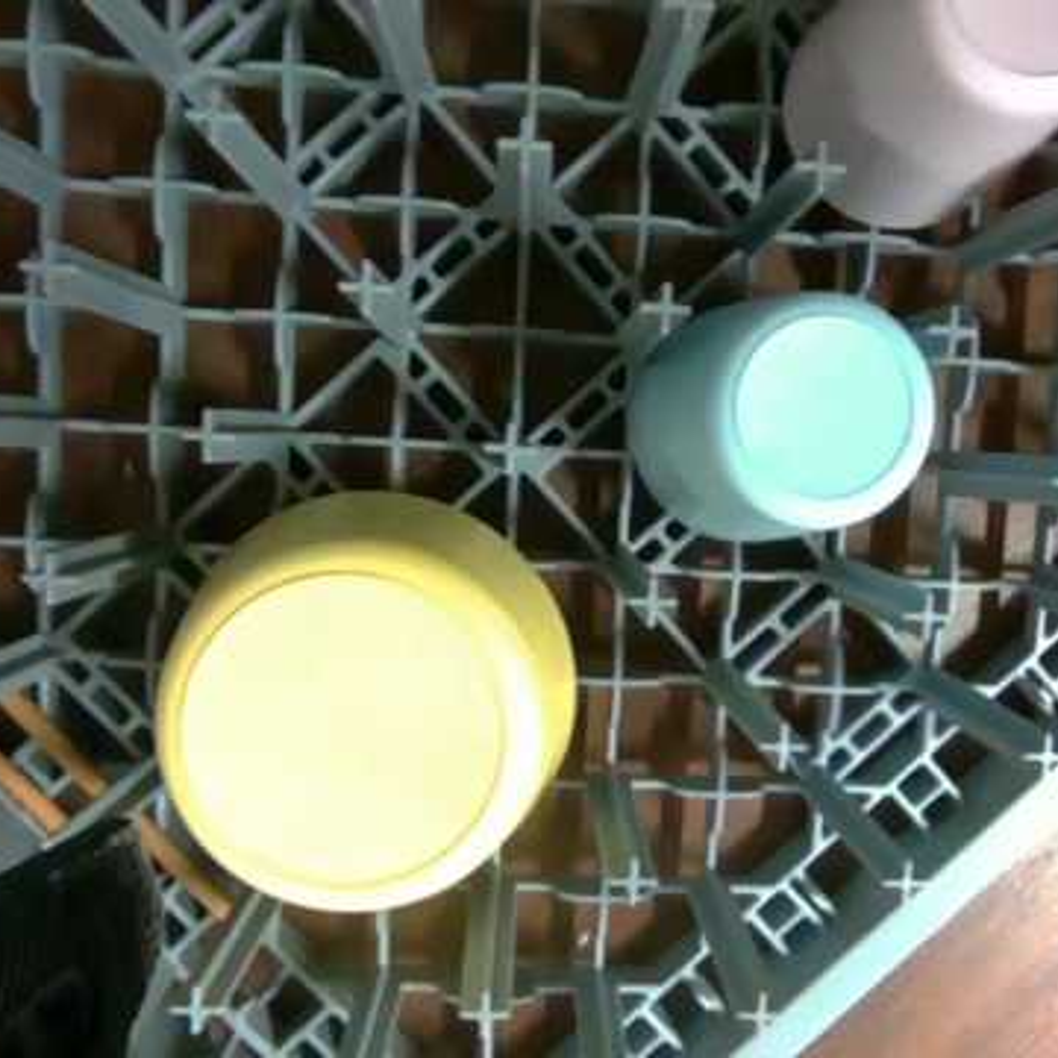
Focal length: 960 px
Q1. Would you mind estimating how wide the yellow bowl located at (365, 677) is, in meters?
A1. approximately 0.101 meters

